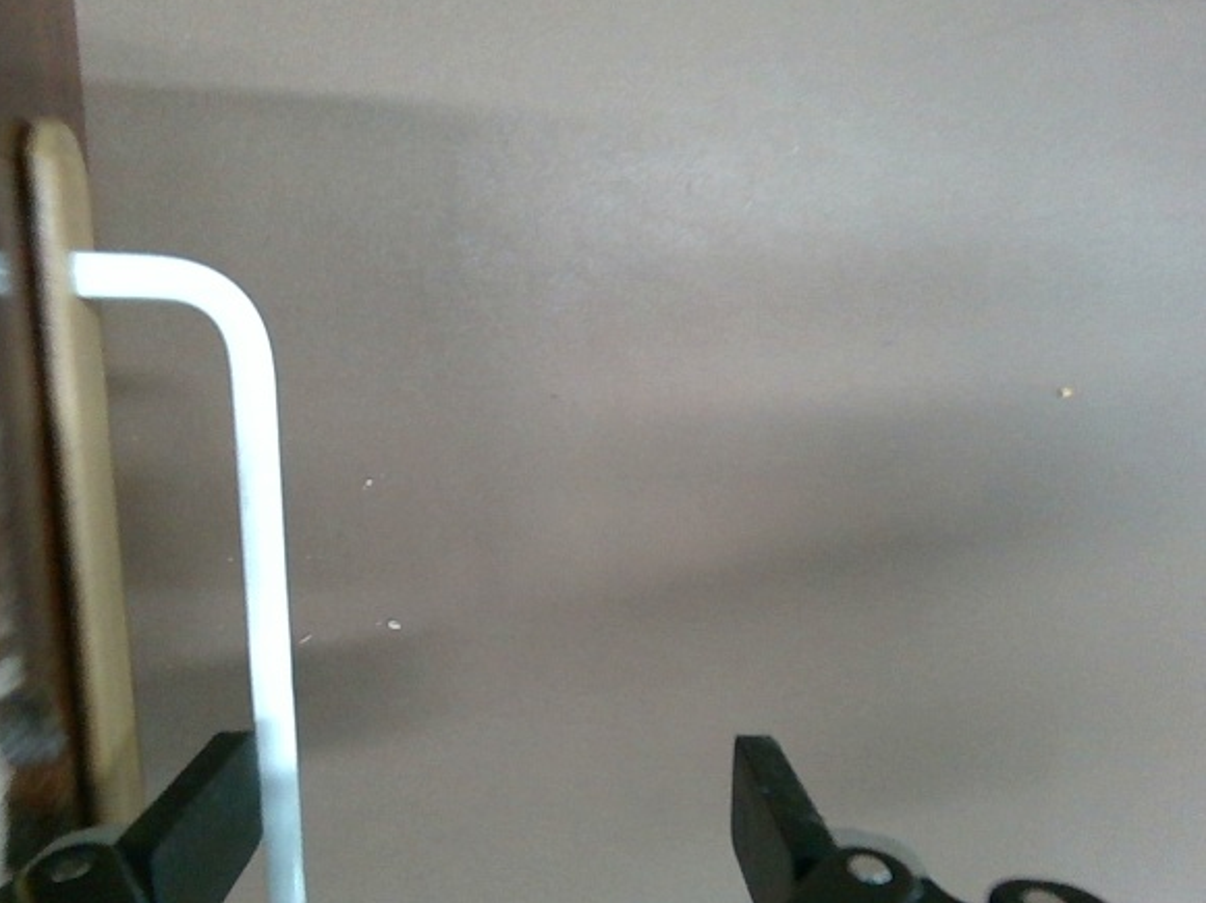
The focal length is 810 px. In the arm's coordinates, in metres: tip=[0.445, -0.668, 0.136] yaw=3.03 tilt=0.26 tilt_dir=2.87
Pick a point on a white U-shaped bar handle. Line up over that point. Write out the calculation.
White U-shaped bar handle: pixel (100, 275)
Spot straight below the gripper: (421, 598)
Offset right in the picture ≈ -0.069 m
Offset up in the picture ≈ 0.102 m
Picture right, in the arm's axes = (cos(yaw), sin(yaw)) = (cos(3.03), sin(3.03)) = (-0.994, 0.111)
Picture up, in the arm's axes = (-sin(yaw), cos(yaw)) = (-0.111, -0.994)
Move = offset right × picture right + offset up × picture up = -0.069 × (-0.994, 0.111) + 0.102 × (-0.111, -0.994) = (0.057, -0.109) m
Goal = tip + move = (0.445, -0.668) + (0.057, -0.109) = (0.502, -0.777) m
Distance to move = √(0.057² + (-0.109)²) = 0.123 m
Lined up before moving (within 0.02 m)? 0.123 ≥ 0.02, so no
